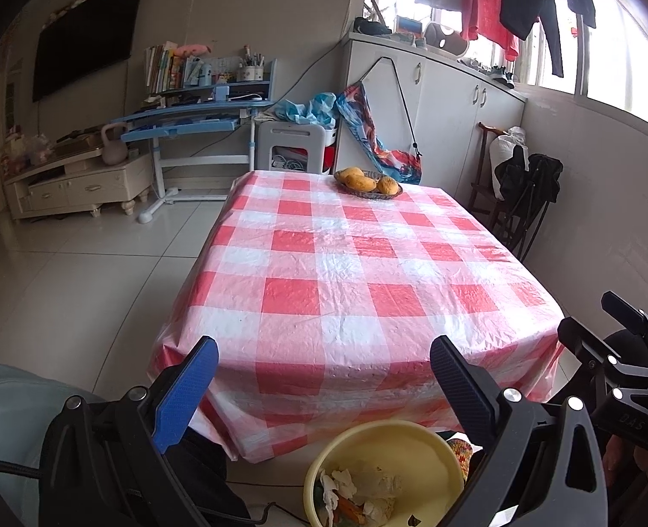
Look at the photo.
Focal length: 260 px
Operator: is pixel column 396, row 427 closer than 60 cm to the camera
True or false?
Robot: true
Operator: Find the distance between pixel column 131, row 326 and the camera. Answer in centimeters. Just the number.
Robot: 65.3
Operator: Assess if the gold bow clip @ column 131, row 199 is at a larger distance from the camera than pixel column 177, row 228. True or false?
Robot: gold bow clip not visible
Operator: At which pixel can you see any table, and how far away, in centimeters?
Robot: column 350, row 260, 32.6 cm
